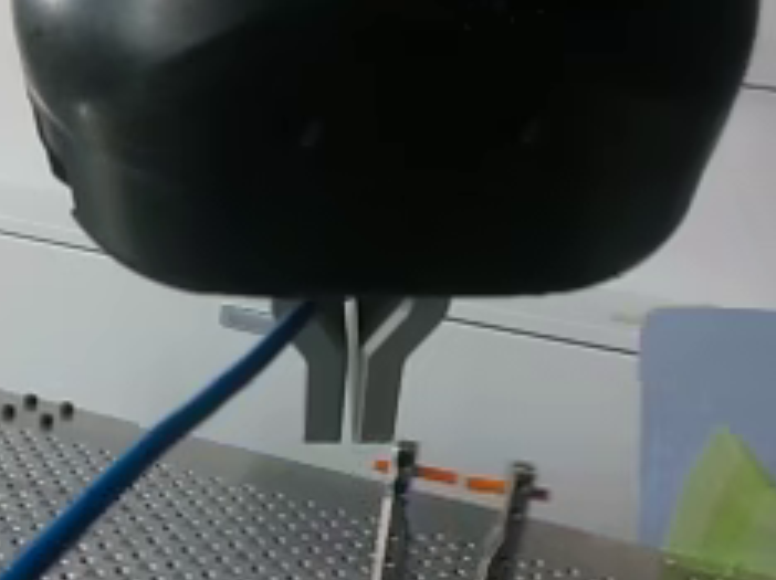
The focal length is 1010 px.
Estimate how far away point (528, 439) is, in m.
1.104
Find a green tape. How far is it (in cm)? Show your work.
Location: (734, 515)
Edge pixels: (722, 570), (756, 459)
Size in the image = √((756 - 722)² + (570 - 459)²) = 116 px
Physical size ≈ 7.2 cm
Distance from the camera = focal length · physical size / size in the image = 1010 · 7.2 / 116 = 62.7 cm
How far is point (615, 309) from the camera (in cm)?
116.5
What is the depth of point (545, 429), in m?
1.095
